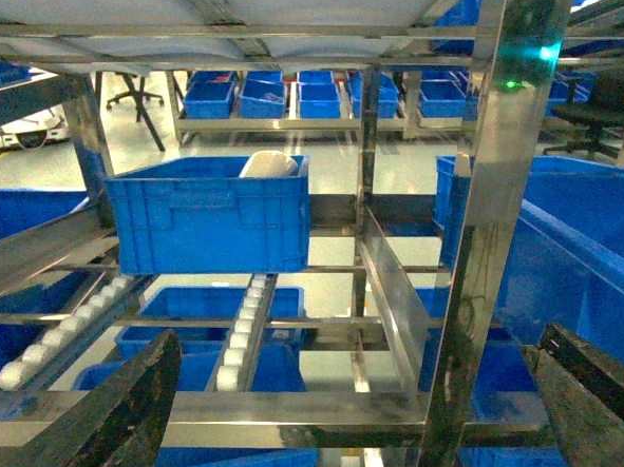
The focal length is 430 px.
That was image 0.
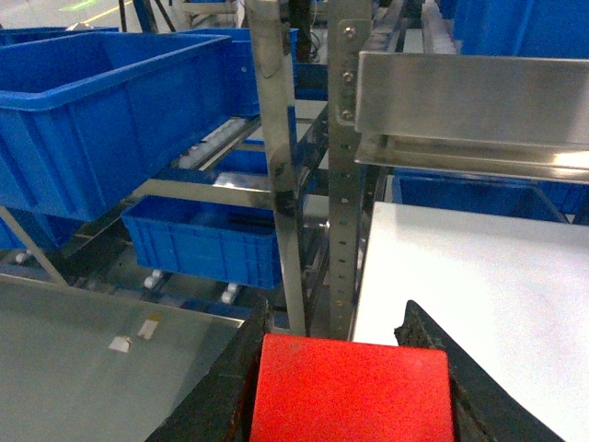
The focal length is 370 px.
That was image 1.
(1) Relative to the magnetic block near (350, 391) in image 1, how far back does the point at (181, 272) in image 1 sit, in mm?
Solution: Close to 935 mm.
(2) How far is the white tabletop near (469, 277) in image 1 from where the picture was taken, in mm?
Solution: Somewhere near 379 mm.
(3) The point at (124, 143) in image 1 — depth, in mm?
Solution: I'd say 515 mm.
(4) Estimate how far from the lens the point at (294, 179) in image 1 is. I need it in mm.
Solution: The depth is 555 mm.
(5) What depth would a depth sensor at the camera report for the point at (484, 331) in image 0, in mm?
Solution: The point at (484, 331) in image 0 sits about 337 mm away.
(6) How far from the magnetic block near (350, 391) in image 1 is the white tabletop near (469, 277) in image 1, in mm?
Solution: That's roughly 355 mm.
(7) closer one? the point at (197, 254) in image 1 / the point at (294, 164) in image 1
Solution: Looks like the point at (294, 164) in image 1.
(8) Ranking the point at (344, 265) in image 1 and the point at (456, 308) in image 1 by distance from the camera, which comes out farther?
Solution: The point at (344, 265) in image 1 is farther.
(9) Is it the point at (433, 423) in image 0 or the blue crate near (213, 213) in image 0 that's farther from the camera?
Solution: It's the blue crate near (213, 213) in image 0.
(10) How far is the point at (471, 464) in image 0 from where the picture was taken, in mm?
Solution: About 693 mm from the camera.
